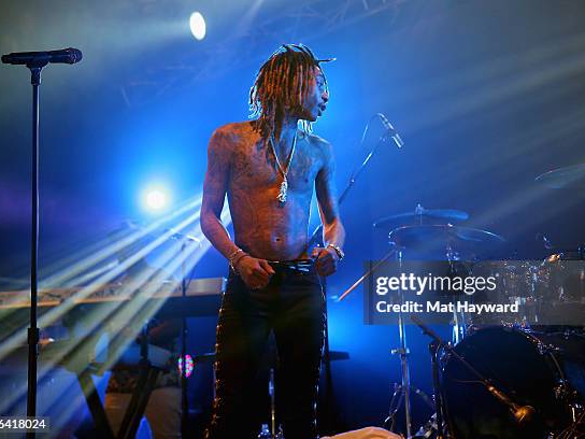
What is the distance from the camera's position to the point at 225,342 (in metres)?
2.22

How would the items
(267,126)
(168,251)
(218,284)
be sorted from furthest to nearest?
(168,251) > (218,284) > (267,126)

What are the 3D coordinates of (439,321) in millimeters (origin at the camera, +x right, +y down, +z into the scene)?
(1502, 1039, 6116)

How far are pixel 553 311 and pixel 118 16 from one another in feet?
18.6

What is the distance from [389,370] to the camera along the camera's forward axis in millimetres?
6652

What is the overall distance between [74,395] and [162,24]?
14.3 ft

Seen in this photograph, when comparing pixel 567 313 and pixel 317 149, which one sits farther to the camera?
pixel 567 313

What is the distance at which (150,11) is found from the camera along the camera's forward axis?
7.13 meters

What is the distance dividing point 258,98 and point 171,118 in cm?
571

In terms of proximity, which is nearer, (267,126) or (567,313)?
(267,126)

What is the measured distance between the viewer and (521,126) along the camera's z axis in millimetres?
6576

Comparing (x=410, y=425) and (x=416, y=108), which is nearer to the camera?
(x=410, y=425)

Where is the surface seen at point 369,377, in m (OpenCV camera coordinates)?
(0.86, 1.77, 6.72)

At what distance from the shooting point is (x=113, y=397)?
212 inches

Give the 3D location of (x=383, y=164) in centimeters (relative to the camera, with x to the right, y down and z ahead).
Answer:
(108, -66, 711)

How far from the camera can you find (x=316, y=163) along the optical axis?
8.54 feet

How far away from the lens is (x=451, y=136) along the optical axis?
693 centimetres

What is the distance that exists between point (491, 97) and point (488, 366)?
10.9ft

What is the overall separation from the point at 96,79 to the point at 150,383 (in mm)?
4385

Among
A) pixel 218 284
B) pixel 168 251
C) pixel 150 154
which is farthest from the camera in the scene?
pixel 150 154

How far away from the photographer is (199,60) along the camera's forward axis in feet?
25.4

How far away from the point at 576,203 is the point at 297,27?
12.5 feet

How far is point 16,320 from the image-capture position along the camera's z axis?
17.4ft
